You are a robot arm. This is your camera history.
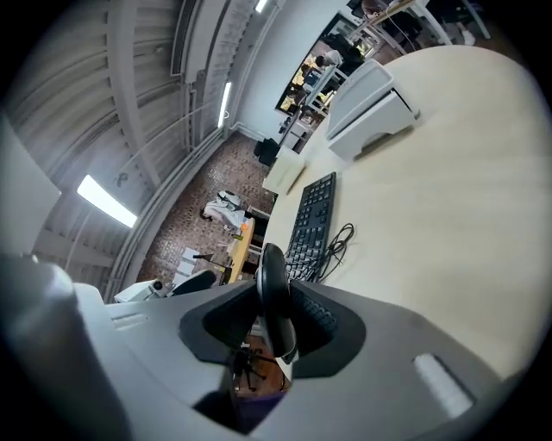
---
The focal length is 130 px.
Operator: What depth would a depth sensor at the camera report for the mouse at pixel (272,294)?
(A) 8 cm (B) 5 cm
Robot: (A) 8 cm
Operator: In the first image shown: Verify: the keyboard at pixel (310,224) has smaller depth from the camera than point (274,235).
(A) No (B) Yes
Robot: (B) Yes
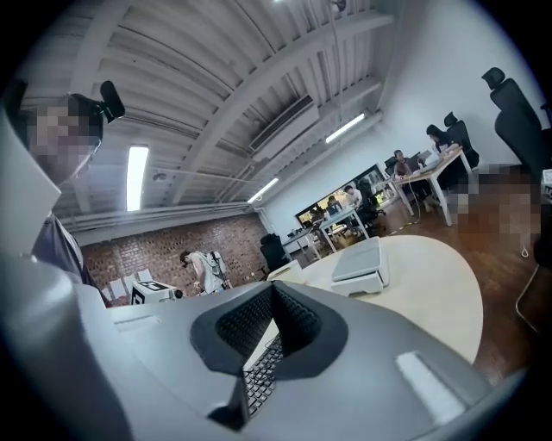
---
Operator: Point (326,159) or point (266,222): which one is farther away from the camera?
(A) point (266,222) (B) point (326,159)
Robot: (A) point (266,222)
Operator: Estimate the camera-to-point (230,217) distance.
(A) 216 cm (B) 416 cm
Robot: (B) 416 cm
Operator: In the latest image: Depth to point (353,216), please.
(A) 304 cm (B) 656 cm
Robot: (A) 304 cm
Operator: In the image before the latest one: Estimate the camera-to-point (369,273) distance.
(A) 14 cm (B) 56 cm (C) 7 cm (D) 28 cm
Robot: (A) 14 cm
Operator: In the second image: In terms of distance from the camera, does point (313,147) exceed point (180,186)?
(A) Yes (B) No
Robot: (A) Yes
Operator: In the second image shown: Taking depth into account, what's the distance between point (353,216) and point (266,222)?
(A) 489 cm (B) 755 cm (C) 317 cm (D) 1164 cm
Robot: (C) 317 cm
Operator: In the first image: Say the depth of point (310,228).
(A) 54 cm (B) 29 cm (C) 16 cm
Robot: (B) 29 cm
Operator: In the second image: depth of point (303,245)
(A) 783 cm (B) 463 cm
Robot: (B) 463 cm
